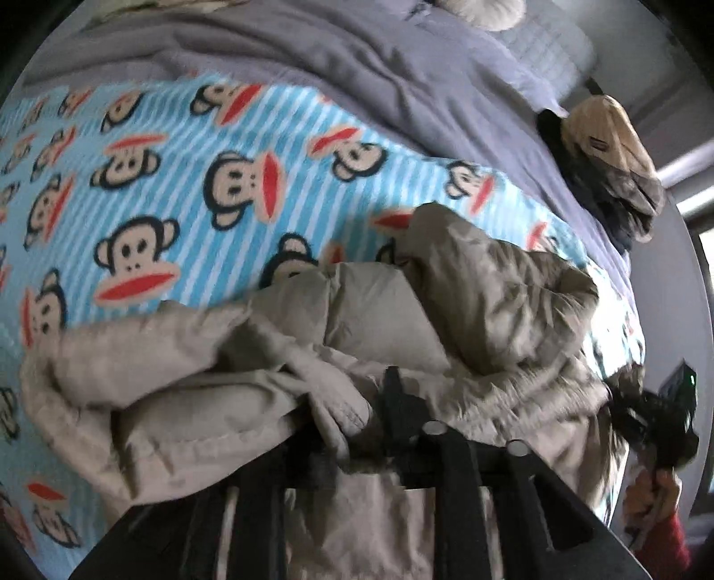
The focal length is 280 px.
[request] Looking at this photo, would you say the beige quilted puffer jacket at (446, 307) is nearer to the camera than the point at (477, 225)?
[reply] Yes.
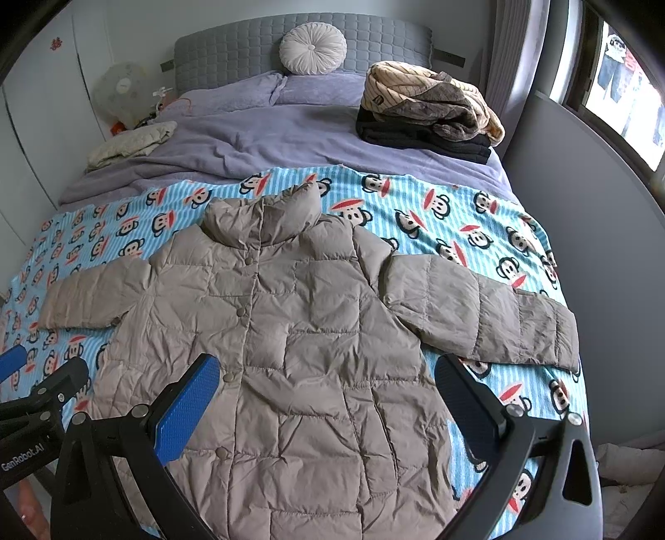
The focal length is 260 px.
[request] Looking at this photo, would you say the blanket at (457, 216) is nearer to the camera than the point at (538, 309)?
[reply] No.
